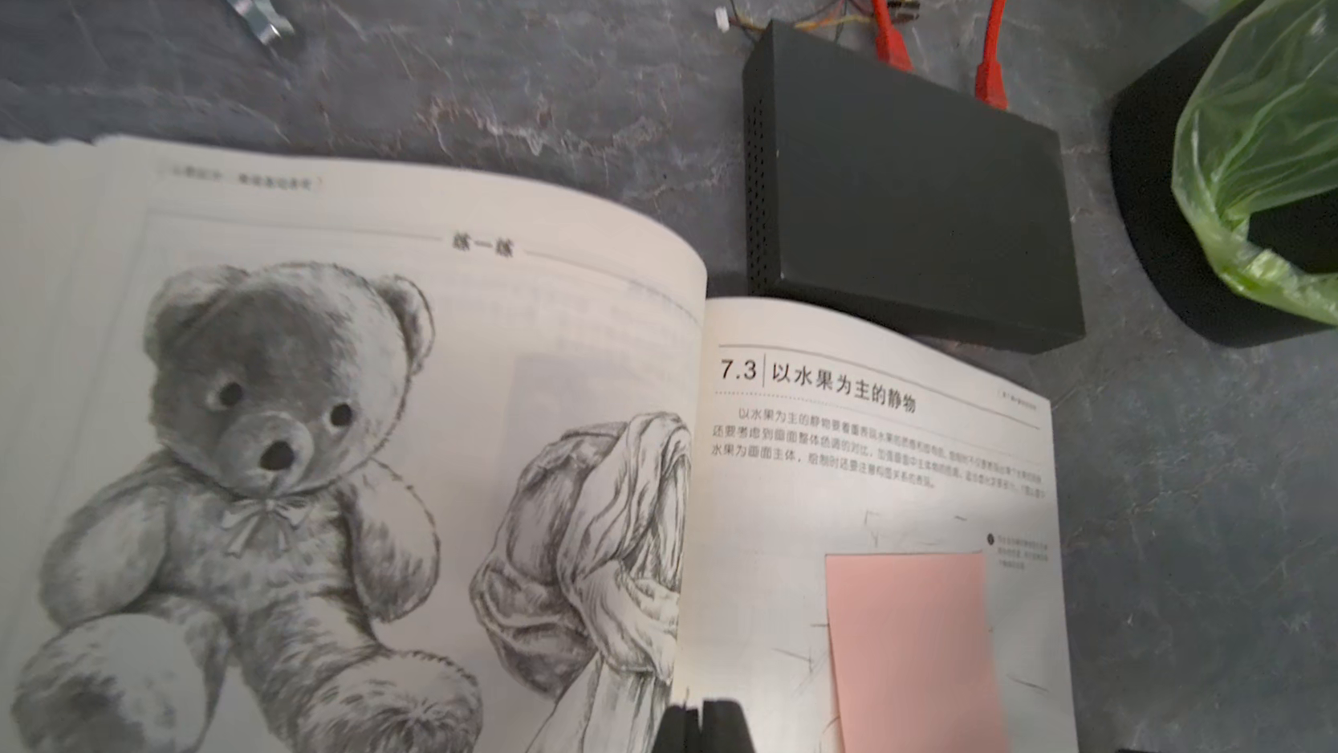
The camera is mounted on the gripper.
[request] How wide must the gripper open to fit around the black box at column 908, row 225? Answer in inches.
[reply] ~4.2 in.
